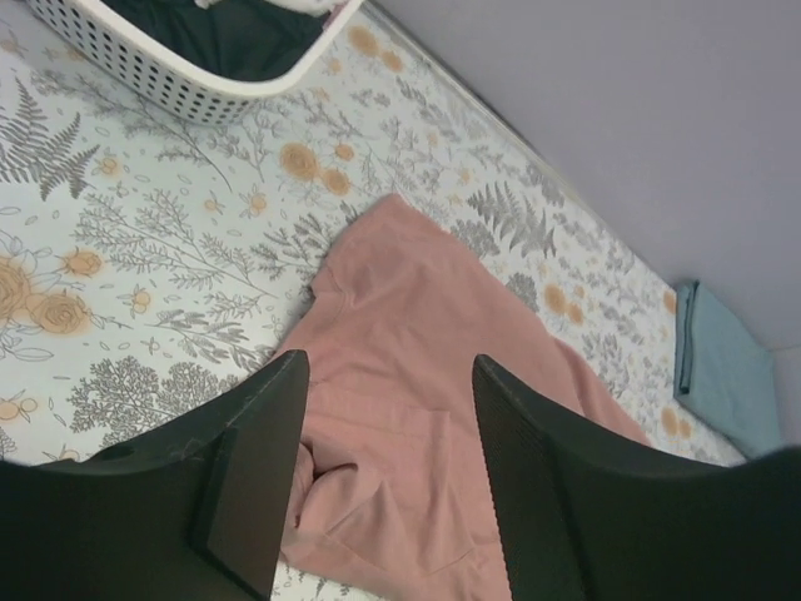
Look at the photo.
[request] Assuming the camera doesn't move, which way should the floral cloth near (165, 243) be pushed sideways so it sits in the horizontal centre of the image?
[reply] right
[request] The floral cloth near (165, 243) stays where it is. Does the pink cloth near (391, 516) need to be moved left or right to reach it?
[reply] left
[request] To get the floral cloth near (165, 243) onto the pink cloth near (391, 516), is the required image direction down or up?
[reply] down
